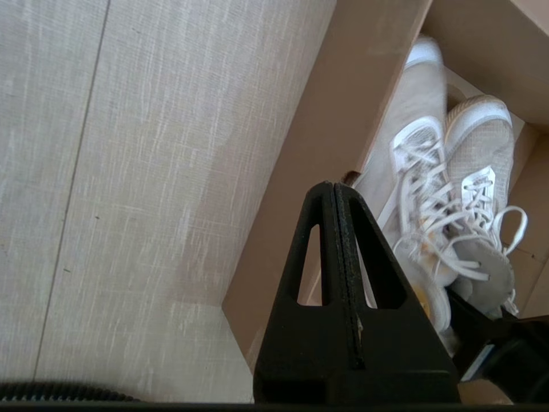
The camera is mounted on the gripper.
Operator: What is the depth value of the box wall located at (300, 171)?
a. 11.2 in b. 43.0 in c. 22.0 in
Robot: a
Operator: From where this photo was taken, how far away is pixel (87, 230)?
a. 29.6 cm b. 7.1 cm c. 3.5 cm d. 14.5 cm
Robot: a
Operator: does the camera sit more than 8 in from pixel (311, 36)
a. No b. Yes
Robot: b
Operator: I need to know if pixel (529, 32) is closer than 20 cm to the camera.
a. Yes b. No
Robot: b
